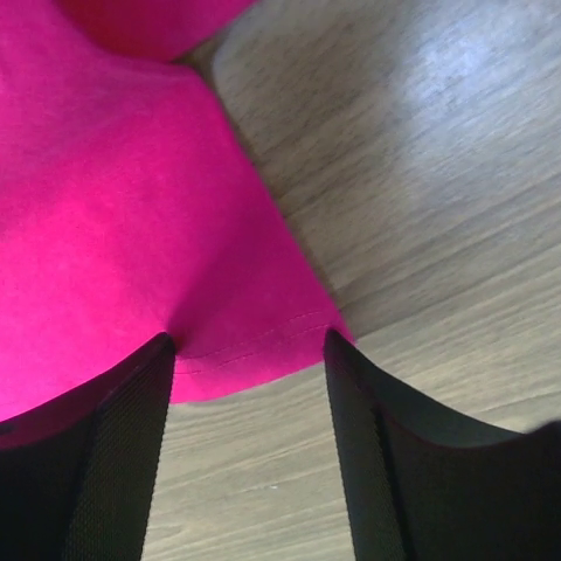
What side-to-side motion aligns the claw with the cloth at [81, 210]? Best guess: 1.8 inches left.
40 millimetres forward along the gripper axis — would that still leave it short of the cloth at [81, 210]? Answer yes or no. No.
